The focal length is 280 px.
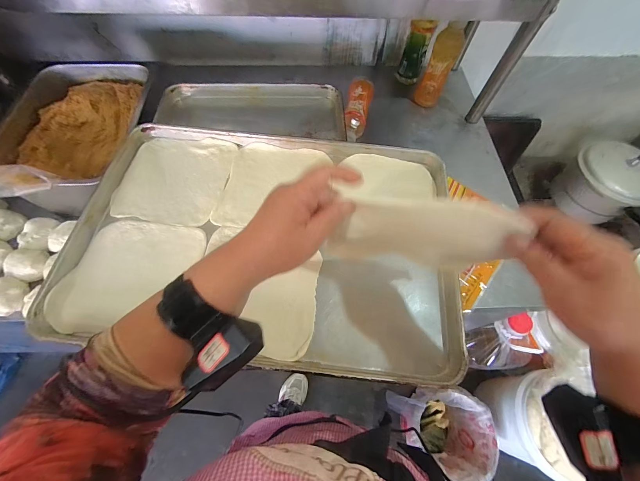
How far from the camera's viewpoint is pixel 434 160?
0.524 metres

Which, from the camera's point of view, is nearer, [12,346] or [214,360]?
[214,360]

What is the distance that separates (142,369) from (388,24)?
39.67 inches

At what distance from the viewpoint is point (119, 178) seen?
1.675ft

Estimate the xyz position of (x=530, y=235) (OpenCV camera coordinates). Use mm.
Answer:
(161, -3, 214)

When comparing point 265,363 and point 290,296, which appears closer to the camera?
point 265,363

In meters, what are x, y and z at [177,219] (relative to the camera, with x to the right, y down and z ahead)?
(-0.245, -0.035, 0.478)

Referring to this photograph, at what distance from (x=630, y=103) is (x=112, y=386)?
5.690 ft

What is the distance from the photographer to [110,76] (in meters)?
0.680

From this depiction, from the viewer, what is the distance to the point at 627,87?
3.354 ft

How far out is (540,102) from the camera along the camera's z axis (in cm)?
105.9

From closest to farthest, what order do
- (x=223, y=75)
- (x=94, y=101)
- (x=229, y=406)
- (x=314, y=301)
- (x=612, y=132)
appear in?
(x=314, y=301)
(x=94, y=101)
(x=223, y=75)
(x=229, y=406)
(x=612, y=132)

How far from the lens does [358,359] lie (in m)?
0.403

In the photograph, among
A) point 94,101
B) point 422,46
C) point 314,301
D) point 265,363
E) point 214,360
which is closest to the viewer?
point 214,360

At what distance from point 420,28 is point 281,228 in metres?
0.822

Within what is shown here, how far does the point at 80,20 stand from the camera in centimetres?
82.0

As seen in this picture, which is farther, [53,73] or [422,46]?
[422,46]

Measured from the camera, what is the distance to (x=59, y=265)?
1.387 ft

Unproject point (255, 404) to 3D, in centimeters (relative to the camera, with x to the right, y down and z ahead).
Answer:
(-25.8, 65.1, 111.0)

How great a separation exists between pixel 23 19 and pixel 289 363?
1.197 meters

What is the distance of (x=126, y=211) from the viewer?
0.486 metres

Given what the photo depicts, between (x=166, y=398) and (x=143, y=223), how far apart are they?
1.075 ft

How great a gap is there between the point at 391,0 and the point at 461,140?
1.419 ft
